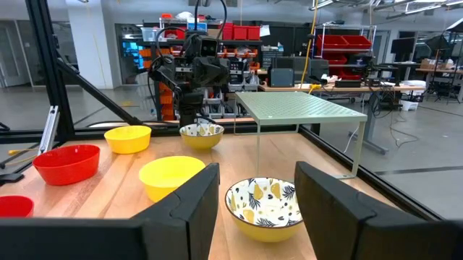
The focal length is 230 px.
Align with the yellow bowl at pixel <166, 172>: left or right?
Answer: left
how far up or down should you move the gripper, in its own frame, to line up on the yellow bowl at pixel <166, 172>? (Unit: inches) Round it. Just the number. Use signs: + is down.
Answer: 8
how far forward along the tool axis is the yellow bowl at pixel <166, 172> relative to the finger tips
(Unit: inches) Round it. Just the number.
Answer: 13
